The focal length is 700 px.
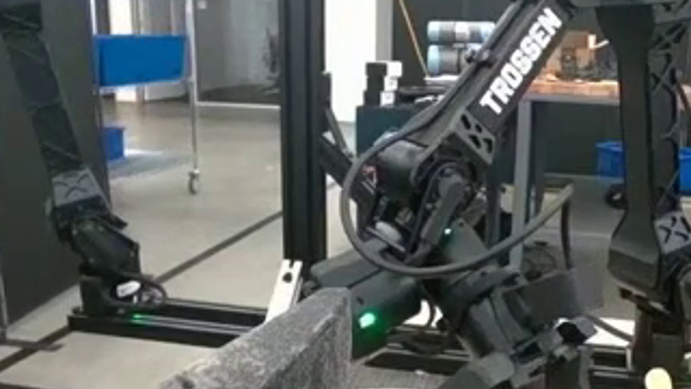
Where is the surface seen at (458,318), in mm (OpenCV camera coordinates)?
(74, 80, 445)

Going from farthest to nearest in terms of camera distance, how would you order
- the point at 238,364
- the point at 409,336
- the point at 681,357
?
the point at 409,336
the point at 681,357
the point at 238,364

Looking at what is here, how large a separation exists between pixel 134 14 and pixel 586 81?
2600 mm

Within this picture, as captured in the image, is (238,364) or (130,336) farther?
(130,336)

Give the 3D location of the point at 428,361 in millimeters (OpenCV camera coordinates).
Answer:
(82, 161, 667)

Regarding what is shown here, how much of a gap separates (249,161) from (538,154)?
2461 millimetres

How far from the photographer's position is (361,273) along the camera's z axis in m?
0.473

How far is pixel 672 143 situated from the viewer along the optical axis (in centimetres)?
55.7

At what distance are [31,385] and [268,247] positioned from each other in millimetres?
1206

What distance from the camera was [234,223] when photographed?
3601 mm

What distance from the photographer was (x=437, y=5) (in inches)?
162.62

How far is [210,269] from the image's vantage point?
3003 millimetres

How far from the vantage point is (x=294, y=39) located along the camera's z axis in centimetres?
63.7

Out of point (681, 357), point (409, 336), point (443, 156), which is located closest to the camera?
point (443, 156)

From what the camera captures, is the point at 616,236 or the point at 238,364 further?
the point at 616,236

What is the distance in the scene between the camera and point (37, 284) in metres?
2.723

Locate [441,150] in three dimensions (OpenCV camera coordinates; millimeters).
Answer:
(66, -30, 466)

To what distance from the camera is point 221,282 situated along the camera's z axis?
2.875 metres

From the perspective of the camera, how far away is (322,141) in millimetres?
656

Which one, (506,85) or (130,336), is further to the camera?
(130,336)

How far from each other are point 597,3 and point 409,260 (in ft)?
0.818

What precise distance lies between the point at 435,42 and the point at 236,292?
1.222m

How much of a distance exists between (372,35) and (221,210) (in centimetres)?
142.5
